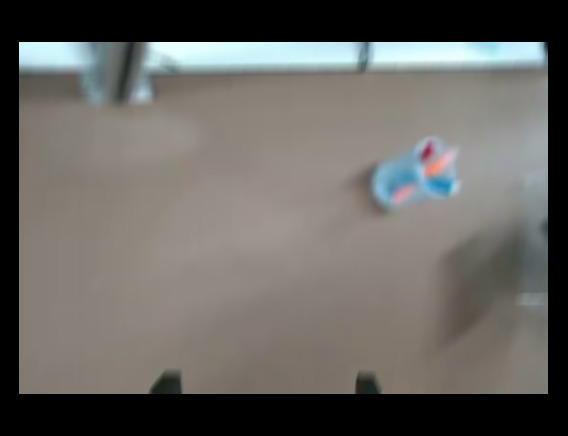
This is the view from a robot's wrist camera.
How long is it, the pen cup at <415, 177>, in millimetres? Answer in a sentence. Tip to tip, the pen cup at <415, 177> measures about 145mm.
